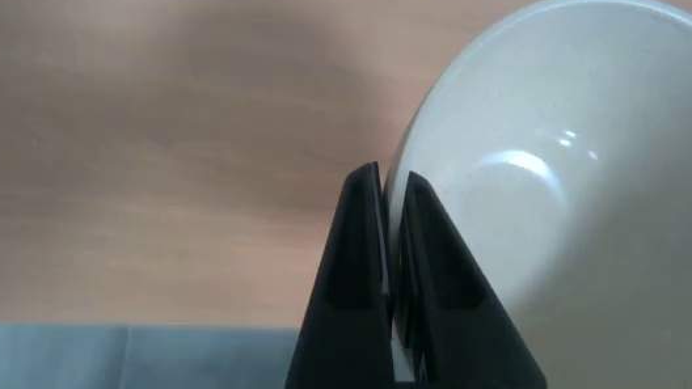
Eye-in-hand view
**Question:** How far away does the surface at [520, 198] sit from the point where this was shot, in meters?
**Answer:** It's about 0.180 meters away.

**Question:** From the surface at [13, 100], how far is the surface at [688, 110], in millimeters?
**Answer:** The distance is about 333 millimeters.

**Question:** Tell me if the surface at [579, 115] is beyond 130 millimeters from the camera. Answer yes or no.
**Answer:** Yes.

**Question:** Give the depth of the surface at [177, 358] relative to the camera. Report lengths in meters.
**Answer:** Depth: 0.863 meters.

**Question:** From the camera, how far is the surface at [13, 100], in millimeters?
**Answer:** Estimated at 249 millimeters.

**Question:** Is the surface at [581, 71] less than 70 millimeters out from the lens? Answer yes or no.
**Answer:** No.

